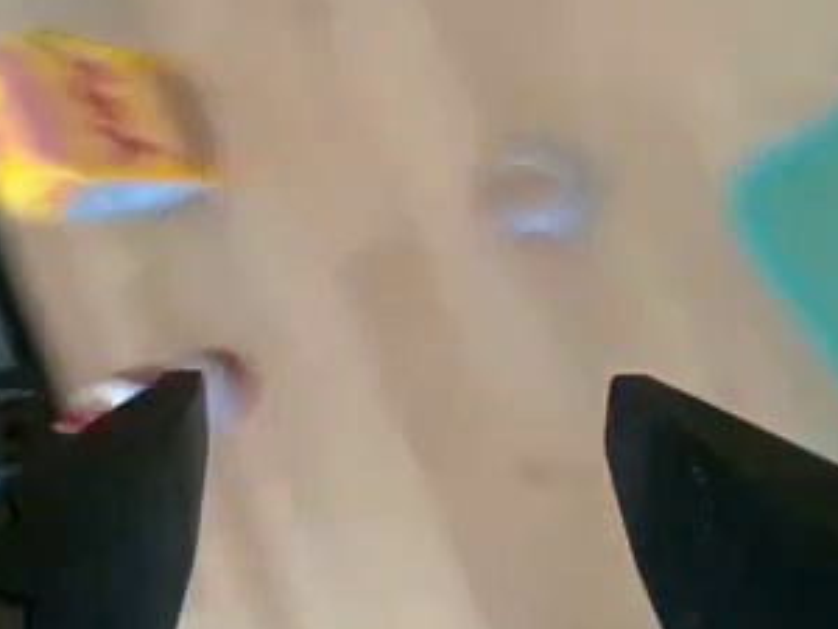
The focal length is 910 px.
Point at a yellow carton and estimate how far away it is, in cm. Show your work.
Location: (85, 138)
Opposite edges: (47, 31), (108, 214)
Span in the image = √((108 - 47)² + (214 - 31)²) = 193 px
Actual span ≈ 8.3 cm
Depth = focal length · actual span / span in the image = 910 · 8.3 / 193 = 39.1 cm
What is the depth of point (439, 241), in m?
0.429
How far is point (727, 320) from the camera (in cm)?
38.0
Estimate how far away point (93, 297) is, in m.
0.512
